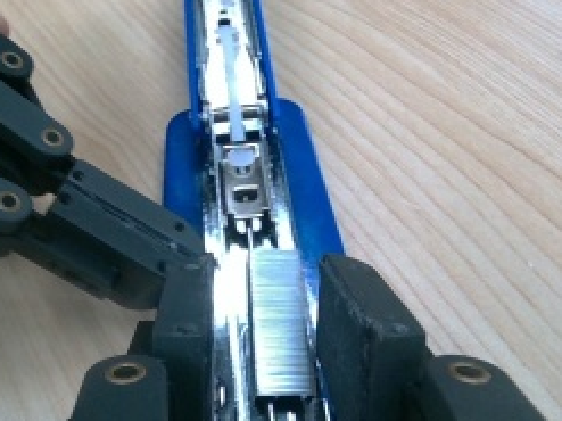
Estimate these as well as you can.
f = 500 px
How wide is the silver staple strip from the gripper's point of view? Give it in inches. 0.4
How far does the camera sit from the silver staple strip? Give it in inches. 3.9
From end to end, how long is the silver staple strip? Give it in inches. 1.2
